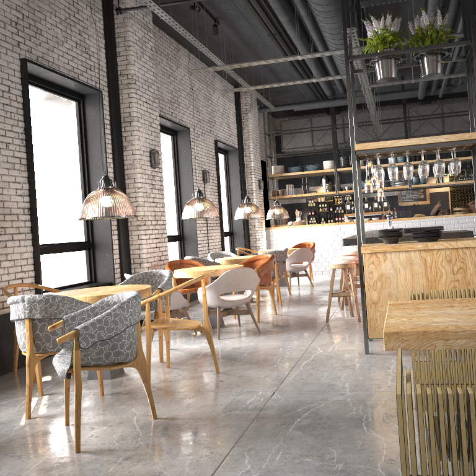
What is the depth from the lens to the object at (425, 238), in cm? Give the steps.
Edge pixels: (412, 238), (440, 237)
Physical span parallel to the image plane ≈ 27.9 cm
Span in pixels = √((440 − 412)² + (238 − 237)²) = 28 px
Focal length ≈ 550 px
Depth = focal length × physical span / span in pixels = 550 × 27.9 / 28 = 548.0 cm
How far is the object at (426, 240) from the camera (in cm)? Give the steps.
Edge pixels: (413, 239), (438, 240)
Physical span parallel to the image plane ≈ 24.5 cm
Span in pixels = √((438 − 413)² + (240 − 239)²) = 25 px
Depth = focal length × physical span / span in pixels = 550 × 24.5 / 25 = 539.0 cm
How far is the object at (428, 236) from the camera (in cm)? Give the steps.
Edge pixels: (412, 236), (441, 236)
Physical span parallel to the image plane ≈ 28.7 cm
Span in pixels = 441 − 412 = 29 px
Depth = focal length × physical span / span in pixels = 550 × 28.7 / 29 = 544.3 cm
